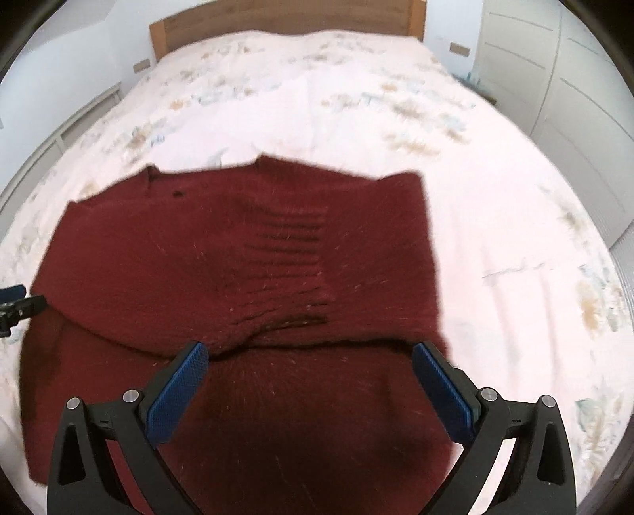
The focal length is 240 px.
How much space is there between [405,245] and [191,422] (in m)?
0.20

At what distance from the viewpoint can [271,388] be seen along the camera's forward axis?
0.14 m

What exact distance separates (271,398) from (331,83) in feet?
2.11

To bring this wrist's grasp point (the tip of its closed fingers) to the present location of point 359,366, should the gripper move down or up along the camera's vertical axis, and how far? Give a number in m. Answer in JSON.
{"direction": "down", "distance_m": 0.027}

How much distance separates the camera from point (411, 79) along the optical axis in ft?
1.83

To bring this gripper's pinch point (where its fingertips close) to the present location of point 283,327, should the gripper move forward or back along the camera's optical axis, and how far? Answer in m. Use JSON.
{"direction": "forward", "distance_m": 0.033}

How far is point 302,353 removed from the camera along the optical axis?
156 mm

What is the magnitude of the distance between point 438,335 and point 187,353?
0.496 feet

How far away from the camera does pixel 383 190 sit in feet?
0.68

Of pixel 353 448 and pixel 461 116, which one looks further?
pixel 461 116

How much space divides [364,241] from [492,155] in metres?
0.34

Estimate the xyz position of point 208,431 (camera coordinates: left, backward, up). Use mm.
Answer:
(70, -127, -108)

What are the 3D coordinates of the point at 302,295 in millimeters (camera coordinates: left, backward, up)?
(8, -175, -19)

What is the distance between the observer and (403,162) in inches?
10.76

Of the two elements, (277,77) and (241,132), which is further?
(277,77)

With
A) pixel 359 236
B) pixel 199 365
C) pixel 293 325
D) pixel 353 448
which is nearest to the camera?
pixel 199 365

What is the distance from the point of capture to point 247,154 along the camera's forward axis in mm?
288

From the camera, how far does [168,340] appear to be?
6.32 inches

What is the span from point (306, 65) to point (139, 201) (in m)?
0.75

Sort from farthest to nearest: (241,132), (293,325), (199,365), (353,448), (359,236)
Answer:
(241,132) > (359,236) > (293,325) > (353,448) > (199,365)

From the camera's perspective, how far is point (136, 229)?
0.22 meters

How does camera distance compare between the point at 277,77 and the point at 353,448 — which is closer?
the point at 353,448

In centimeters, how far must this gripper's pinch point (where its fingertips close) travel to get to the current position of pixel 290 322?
3.7

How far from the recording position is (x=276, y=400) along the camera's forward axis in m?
0.14

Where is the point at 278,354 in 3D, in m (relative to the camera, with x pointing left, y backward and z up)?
(0.023, -0.156, -0.057)

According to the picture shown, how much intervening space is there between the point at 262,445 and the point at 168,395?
0.289ft

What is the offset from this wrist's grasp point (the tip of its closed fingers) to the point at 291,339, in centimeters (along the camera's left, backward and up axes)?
(1.6, -2.9, -1.0)
